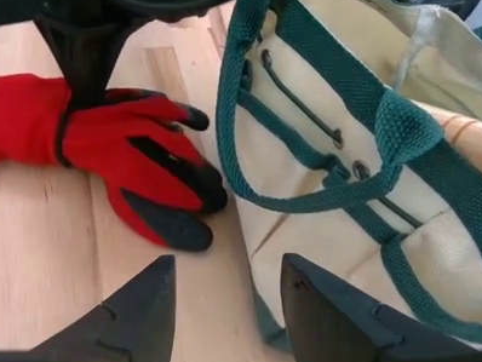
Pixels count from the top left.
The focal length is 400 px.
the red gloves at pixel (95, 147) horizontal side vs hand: left
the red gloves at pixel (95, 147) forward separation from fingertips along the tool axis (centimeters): 15.9
